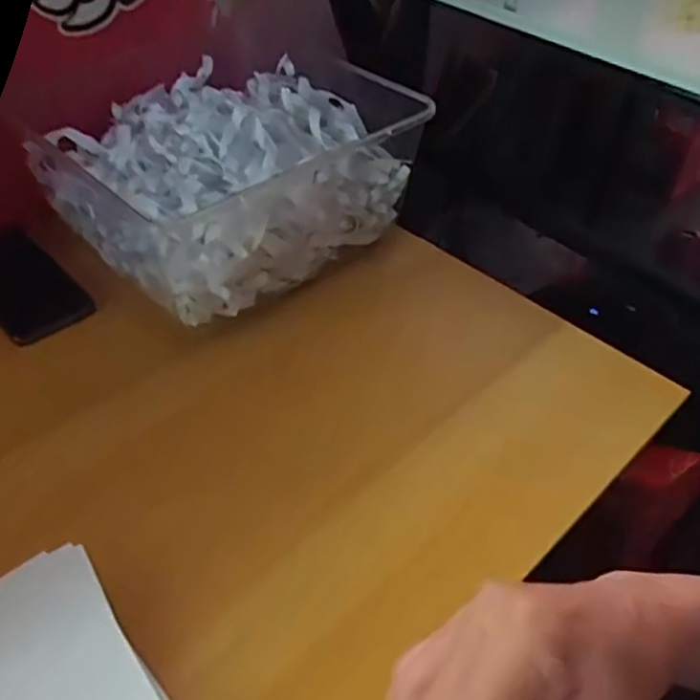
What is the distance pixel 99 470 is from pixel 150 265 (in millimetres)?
173

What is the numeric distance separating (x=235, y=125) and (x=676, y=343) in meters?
0.528

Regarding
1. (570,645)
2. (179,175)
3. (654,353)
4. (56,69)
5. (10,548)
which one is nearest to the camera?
(570,645)

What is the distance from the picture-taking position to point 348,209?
619 millimetres

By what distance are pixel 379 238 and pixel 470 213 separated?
38.6 centimetres

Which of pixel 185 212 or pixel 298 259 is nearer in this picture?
pixel 185 212

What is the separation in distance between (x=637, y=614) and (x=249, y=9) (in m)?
0.862

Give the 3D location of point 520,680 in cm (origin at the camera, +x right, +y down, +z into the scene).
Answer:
(5.7, 11.0, 22.2)

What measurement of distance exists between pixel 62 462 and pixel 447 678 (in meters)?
0.374

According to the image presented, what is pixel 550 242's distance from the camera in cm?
89.4

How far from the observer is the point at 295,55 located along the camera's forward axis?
0.883 metres

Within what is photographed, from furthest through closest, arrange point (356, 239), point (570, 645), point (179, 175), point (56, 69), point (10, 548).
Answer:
point (56, 69)
point (356, 239)
point (179, 175)
point (10, 548)
point (570, 645)

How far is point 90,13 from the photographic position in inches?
23.92

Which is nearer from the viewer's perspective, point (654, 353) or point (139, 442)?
point (139, 442)

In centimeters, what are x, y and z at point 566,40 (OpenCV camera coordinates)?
(21.0, -30.0, 64.4)

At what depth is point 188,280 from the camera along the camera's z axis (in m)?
0.548

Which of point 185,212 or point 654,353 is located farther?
point 654,353

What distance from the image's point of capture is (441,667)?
246 millimetres

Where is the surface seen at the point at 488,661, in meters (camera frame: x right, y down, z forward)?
(0.048, 0.107, 0.229)

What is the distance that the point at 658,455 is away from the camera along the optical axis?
0.623 metres

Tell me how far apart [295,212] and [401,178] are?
4.83 inches

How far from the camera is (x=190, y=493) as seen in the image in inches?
20.45

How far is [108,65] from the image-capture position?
80.1cm
